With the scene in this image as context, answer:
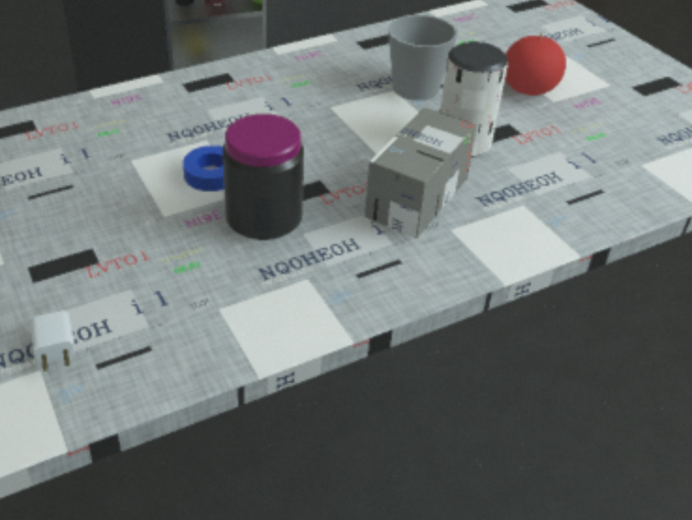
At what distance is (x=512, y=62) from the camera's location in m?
1.073

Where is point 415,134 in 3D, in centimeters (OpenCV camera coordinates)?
(7.4, -13.5, 89.9)

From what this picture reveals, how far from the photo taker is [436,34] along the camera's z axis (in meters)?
1.092

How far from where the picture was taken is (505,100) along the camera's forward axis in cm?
110.0

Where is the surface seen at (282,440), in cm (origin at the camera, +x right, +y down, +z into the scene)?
(-13.1, 36.5, 171.1)

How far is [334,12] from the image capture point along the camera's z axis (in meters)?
2.525

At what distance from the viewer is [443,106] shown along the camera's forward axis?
97.5cm

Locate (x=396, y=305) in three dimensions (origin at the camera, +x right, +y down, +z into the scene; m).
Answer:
(0.048, 0.043, 0.815)

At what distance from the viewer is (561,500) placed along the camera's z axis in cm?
165.7

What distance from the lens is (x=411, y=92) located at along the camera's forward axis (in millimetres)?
1081

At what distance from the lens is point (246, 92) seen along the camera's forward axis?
1085mm

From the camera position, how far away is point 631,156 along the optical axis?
3.344ft
